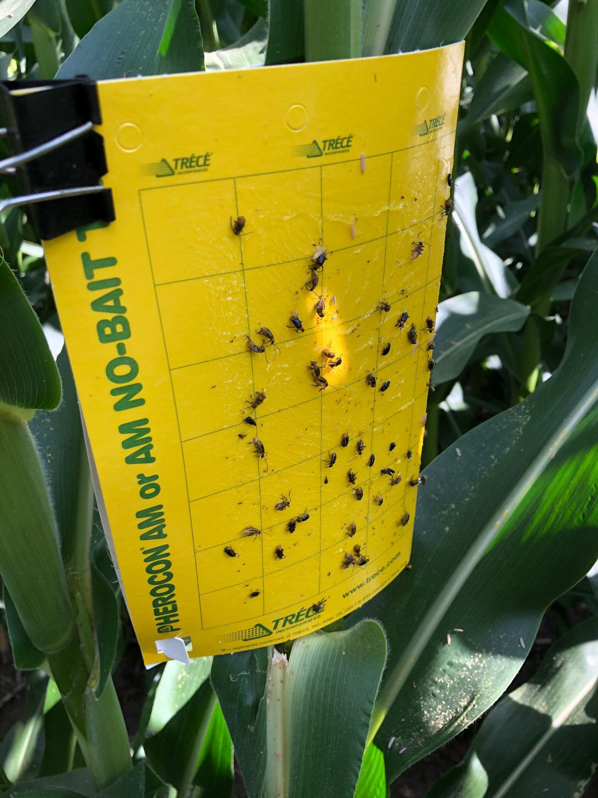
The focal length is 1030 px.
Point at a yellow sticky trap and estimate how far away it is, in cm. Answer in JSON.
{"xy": [313, 365], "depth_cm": 49.1}
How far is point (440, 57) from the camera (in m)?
0.48
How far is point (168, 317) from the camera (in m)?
0.45
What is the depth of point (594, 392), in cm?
68.5
